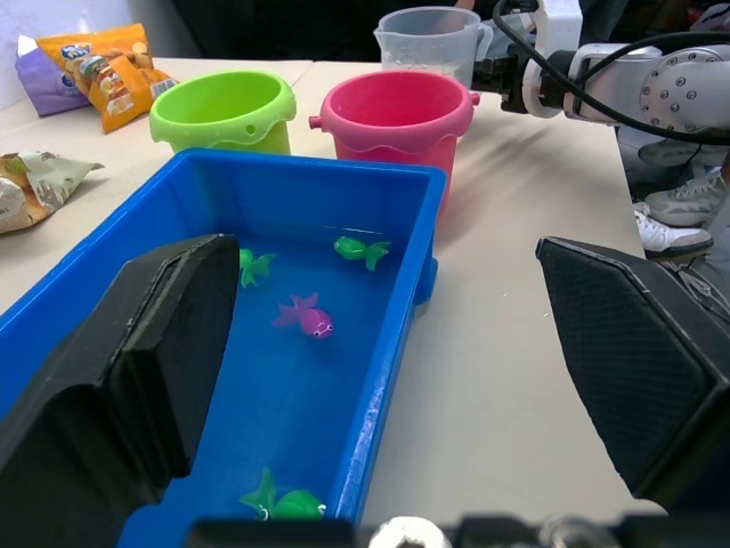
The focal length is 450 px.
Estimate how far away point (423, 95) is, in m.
0.369
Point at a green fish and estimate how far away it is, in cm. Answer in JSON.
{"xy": [350, 248], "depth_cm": 31.7}
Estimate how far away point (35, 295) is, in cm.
22.5
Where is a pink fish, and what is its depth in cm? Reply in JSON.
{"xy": [315, 322], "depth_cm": 27.5}
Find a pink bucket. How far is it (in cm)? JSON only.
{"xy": [399, 113], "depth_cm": 38.4}
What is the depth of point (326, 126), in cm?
32.9
